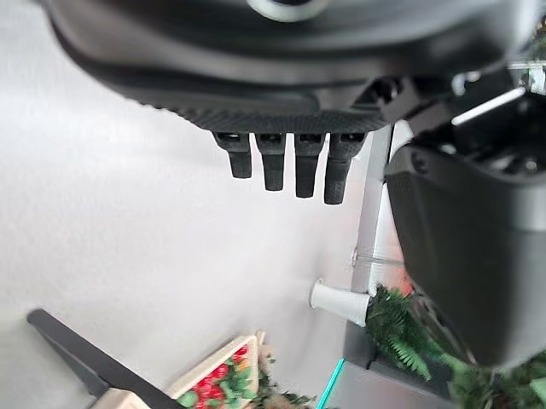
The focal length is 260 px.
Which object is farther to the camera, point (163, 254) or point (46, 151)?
point (163, 254)

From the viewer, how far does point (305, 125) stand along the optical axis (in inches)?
2.98

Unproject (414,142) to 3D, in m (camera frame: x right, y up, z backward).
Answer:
(0.031, 0.017, -0.064)

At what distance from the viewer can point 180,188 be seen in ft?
2.73

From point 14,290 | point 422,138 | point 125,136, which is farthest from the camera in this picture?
point 125,136

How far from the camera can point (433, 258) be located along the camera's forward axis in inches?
2.91

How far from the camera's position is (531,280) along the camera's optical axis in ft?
0.18

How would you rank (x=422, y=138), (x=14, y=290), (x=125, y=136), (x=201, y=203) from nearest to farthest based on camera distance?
(x=422, y=138) < (x=14, y=290) < (x=125, y=136) < (x=201, y=203)

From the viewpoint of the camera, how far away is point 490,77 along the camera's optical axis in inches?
1.97

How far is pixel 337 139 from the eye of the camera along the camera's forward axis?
4.19 inches

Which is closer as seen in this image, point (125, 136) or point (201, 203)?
point (125, 136)

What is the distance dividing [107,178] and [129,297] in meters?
0.33

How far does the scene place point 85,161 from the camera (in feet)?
1.95

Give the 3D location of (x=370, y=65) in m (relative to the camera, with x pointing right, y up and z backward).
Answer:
(0.016, 0.027, -0.048)

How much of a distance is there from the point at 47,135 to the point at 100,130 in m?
0.11

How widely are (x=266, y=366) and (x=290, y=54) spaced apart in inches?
53.89

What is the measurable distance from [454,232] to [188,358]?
3.643ft

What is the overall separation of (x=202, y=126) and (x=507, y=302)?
91 mm

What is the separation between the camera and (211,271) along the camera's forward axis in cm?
100.8

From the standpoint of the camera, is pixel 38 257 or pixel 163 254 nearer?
pixel 38 257

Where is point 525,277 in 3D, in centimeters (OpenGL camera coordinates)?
(5.2, -1.4, -5.6)

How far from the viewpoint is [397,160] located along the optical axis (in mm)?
71

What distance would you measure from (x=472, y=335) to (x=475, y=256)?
2.6 cm
